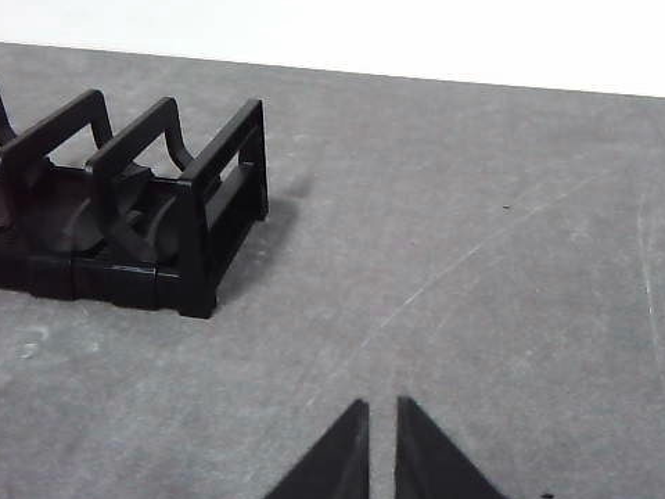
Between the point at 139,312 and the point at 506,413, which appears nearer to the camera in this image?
the point at 506,413

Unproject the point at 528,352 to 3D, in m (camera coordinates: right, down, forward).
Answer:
(0.099, 0.052, 0.309)

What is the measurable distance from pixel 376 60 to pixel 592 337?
45.6 centimetres

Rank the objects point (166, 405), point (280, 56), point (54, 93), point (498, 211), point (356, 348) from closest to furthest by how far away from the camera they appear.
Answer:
point (166, 405)
point (356, 348)
point (498, 211)
point (54, 93)
point (280, 56)

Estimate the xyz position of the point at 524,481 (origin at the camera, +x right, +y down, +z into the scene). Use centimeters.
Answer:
(7.7, 9.3, 24.4)

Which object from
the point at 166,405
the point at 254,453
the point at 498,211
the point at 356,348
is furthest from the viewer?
the point at 498,211

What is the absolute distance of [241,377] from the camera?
294 millimetres

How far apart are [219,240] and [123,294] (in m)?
0.056

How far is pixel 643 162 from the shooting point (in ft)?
1.676

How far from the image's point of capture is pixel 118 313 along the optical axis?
33.3cm

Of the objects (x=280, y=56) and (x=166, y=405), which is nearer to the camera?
(x=166, y=405)

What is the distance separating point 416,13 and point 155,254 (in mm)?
444

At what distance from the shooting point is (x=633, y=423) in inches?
10.62

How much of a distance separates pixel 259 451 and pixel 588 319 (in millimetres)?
191

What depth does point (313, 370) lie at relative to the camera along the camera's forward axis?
0.298 metres

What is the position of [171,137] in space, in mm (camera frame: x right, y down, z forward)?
(-98, -68, 394)

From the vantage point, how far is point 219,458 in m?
0.255

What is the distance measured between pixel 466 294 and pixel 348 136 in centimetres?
23.7

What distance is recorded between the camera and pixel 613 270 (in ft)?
1.225

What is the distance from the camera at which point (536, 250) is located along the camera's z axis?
1.290ft

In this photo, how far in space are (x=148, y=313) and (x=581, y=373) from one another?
22.1 cm

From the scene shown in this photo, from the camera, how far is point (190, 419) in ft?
0.893
